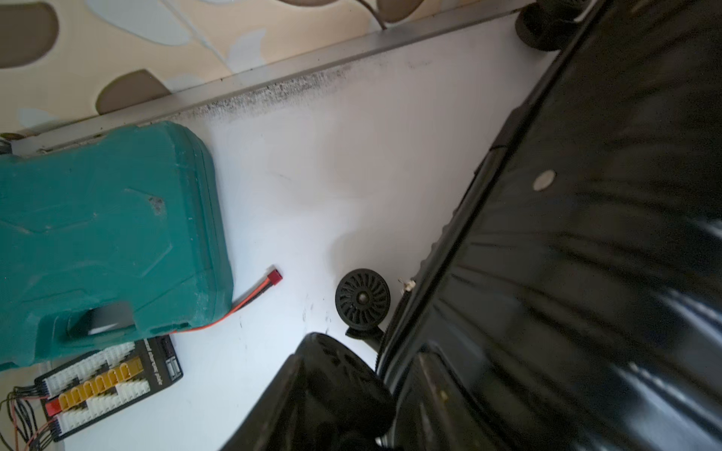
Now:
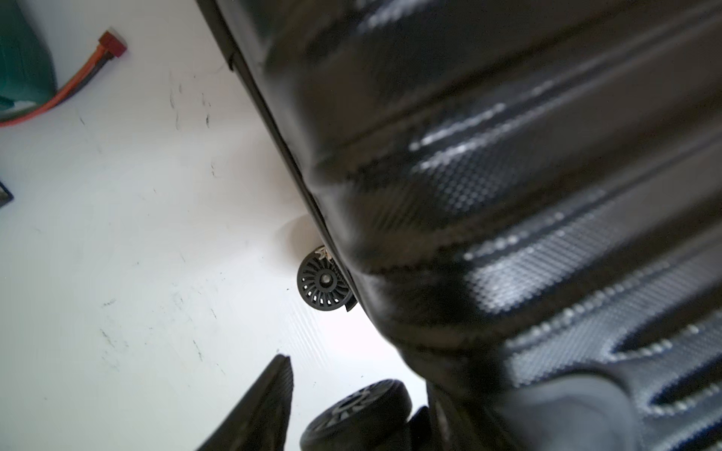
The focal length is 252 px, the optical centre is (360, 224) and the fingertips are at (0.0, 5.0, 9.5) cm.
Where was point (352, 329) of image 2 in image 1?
out of view
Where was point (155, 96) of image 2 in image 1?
[293, 310]
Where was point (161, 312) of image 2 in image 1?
out of view
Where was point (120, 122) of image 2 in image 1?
[265, 328]
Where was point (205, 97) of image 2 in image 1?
[328, 314]
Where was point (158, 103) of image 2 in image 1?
[293, 316]
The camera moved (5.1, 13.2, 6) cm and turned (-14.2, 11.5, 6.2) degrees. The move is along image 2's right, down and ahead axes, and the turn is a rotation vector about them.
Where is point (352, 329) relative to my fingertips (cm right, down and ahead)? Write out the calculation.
Match in image 1: out of view, so can't triangulate
Depth by eye ≈ 27.9 cm
Right of the camera ≈ -0.9 cm
Down from the camera ≈ 10.9 cm
From the fingertips = (right, down, depth) - fingertips = (-0.9, 10.9, 27.9) - (0.0, 5.0, 9.5) = (-0.9, 5.9, 18.4) cm
Is that point where the fingertips would close? no
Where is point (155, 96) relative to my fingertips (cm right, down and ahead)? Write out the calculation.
Match in image 1: (293, 310)
Lens distortion: small, but non-square pixels can throw off triangulation
Depth by eye ≈ 21.2 cm
Right of the camera ≈ -17.2 cm
Down from the camera ≈ -10.1 cm
From the fingertips = (right, down, depth) - fingertips = (-17.2, -10.1, 21.2) - (0.0, 5.0, 9.5) = (-17.2, -15.1, 11.7) cm
Is that point where the fingertips would close? no
